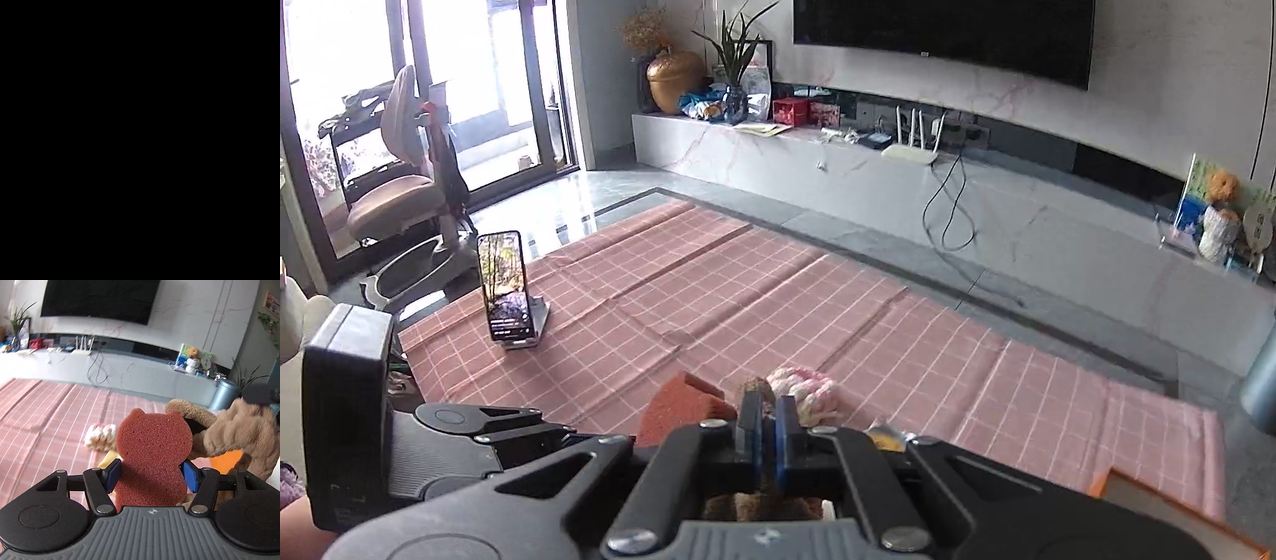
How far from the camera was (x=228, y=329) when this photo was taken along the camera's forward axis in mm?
1441

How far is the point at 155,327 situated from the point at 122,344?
389 mm

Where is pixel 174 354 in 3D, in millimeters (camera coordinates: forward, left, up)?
(1666, -376, 732)

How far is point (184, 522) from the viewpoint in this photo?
0.167 feet

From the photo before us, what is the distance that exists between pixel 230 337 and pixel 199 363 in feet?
1.835

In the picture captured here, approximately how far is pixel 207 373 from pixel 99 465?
1.679m

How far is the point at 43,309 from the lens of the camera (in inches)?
45.74

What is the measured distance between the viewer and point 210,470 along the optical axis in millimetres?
91

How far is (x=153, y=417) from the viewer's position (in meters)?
0.137

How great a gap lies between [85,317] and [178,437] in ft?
5.783

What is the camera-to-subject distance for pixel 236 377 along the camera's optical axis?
5.863 feet

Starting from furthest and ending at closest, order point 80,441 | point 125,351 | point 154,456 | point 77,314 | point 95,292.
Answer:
1. point 125,351
2. point 77,314
3. point 95,292
4. point 80,441
5. point 154,456

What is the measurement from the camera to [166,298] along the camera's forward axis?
4.201 ft

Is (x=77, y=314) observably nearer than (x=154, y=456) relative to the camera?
No

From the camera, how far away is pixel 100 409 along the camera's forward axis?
1.730ft

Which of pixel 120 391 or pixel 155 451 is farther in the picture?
pixel 120 391

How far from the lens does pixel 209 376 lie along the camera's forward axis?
168.3 centimetres

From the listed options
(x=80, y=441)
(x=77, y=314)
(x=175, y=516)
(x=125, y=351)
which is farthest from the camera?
(x=125, y=351)

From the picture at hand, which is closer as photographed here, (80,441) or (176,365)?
(80,441)

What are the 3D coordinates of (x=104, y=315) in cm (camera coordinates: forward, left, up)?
(130.0, 36.2, 101.0)

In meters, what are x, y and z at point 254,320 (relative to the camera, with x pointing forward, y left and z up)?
(1.341, -1.393, 1.279)

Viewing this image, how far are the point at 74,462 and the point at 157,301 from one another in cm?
165.1

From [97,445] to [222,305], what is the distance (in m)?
1.907
